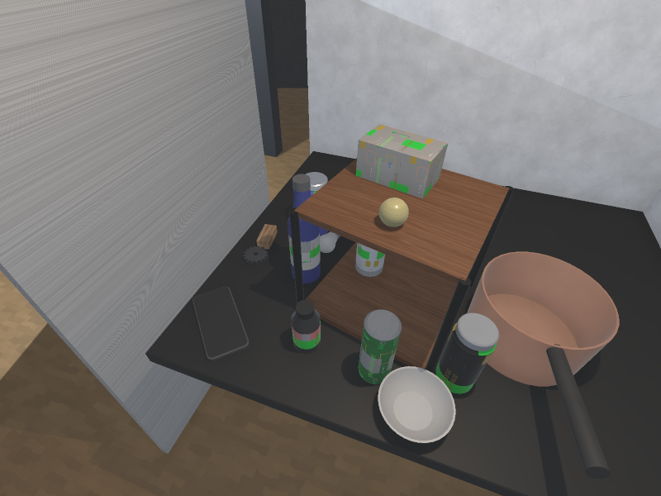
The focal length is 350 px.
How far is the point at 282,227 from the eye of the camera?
0.86m

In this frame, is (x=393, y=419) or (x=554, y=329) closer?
(x=393, y=419)

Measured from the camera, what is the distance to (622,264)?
78.4 cm

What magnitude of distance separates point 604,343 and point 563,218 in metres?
0.50

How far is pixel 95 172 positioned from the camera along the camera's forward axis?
2.147 ft

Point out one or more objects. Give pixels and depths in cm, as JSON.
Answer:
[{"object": "bulb", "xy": [328, 242], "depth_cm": 77.1}, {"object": "bottle", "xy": [306, 327], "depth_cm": 56.5}, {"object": "pot", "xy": [553, 317], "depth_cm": 67.0}, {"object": "ball", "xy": [393, 212], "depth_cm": 47.2}]

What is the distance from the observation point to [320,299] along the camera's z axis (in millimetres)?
687

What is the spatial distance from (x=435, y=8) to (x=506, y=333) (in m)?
0.72

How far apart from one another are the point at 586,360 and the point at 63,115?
90.5 centimetres

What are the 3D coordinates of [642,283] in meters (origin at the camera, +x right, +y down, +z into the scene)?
(0.655, 0.074, 0.743)

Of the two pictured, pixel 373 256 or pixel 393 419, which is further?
pixel 373 256

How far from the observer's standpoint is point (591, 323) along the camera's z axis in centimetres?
59.8

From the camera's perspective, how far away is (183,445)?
1.14 meters

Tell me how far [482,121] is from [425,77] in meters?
0.19

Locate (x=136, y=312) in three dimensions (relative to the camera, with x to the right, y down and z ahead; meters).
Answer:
(-0.461, 0.154, 0.842)

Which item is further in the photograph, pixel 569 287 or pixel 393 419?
pixel 569 287

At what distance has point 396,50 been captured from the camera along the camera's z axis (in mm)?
884

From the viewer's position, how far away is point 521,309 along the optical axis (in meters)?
0.68
